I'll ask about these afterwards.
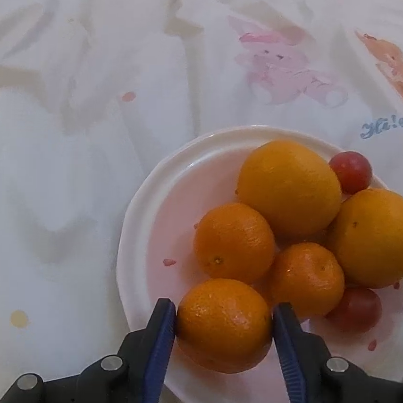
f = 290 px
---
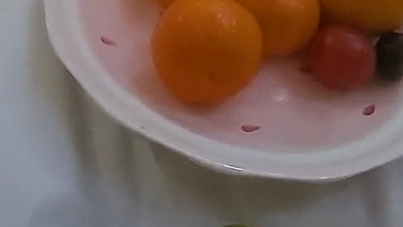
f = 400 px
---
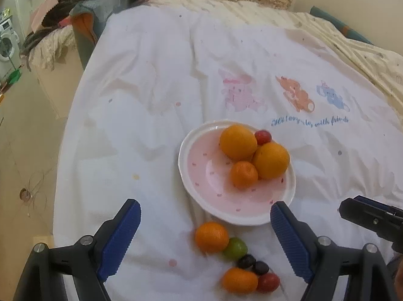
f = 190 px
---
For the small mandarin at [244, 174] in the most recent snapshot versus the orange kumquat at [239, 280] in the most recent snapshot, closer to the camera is the orange kumquat.
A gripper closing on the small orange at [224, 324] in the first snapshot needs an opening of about 1.5 inches.
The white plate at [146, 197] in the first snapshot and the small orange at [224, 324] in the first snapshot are 3.5 inches apart.
